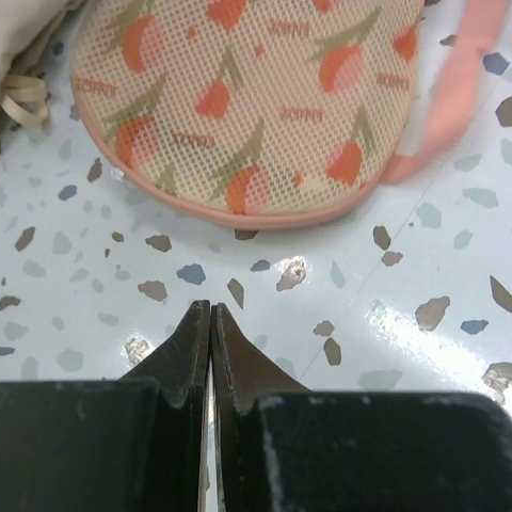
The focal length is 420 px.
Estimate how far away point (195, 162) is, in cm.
21.4
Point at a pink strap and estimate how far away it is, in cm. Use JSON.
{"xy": [451, 109], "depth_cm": 22.2}
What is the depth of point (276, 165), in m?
0.213
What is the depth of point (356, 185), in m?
0.212
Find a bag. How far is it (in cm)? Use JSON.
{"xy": [254, 114], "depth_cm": 21.6}
